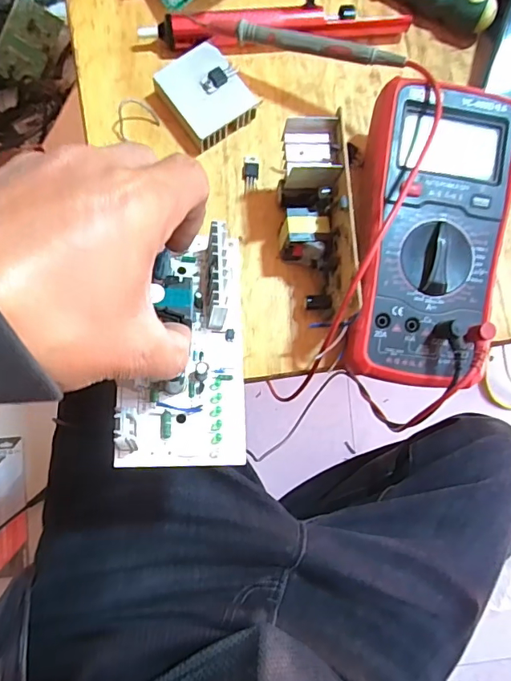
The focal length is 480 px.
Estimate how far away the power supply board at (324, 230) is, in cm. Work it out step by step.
Opposite edges: (305, 116), (325, 325)
Actual size ≈ 13.1 cm
Size in the image = √((325 − 305)² + (325 − 116)²) = 210 px
Depth = focal length × actual size / size in the image = 480 × 13.1 / 210 = 29.9 cm
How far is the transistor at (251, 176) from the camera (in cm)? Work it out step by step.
Opposite edges: (251, 156), (248, 192)
Actual size ≈ 2.5 cm
Size in the image = √((251 − 248)² + (192 − 156)²) = 36 px
Depth = focal length × actual size / size in the image = 480 × 2.5 / 36 = 33.3 cm
